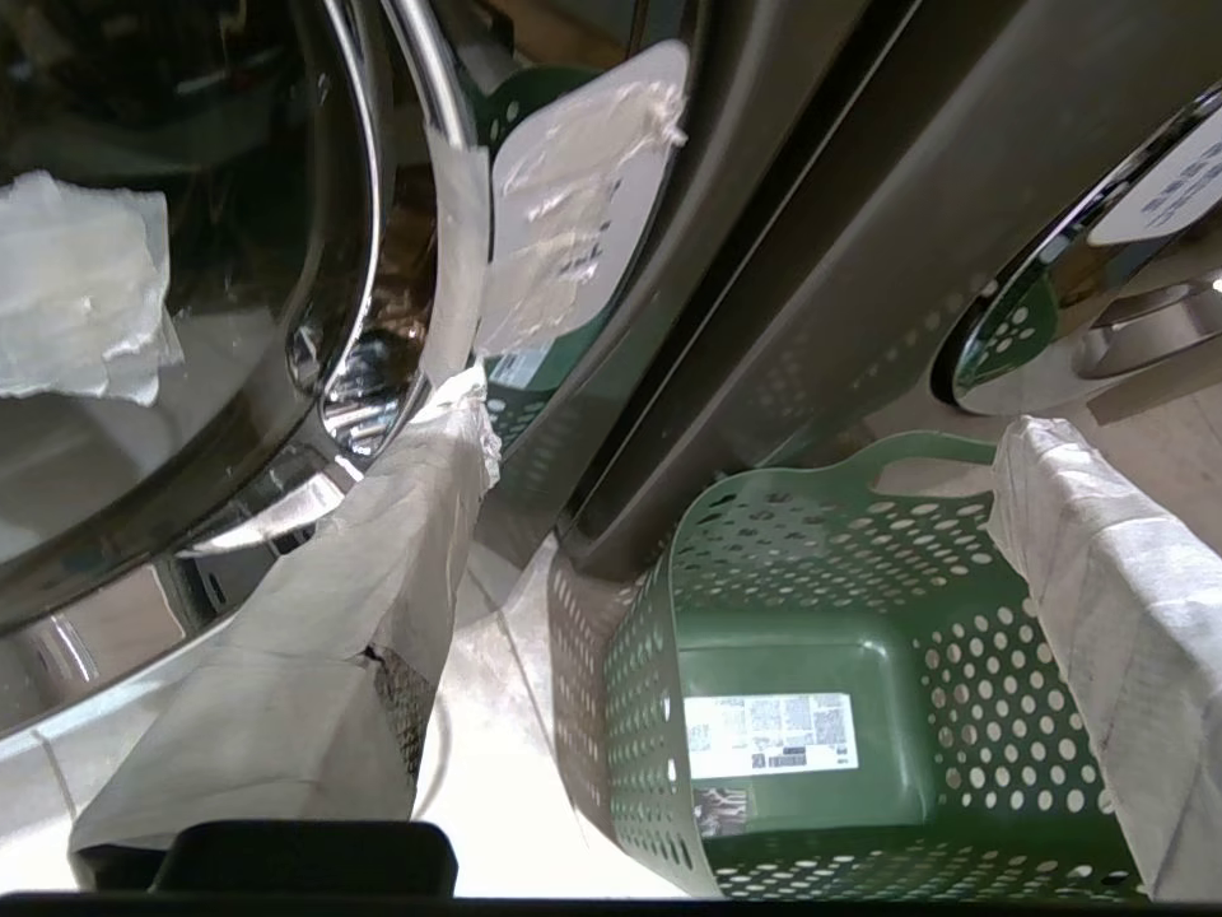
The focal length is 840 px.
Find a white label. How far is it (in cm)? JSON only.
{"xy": [768, 735], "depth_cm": 78.7}
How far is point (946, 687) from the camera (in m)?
0.759
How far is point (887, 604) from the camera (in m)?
0.787
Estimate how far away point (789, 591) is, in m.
0.751
